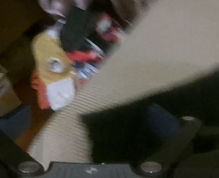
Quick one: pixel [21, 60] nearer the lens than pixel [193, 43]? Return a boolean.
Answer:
False
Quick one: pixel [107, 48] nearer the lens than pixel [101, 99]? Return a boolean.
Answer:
False
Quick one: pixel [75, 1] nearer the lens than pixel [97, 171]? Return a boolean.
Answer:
False
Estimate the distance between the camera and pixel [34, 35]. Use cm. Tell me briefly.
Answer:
82.4 centimeters or so.
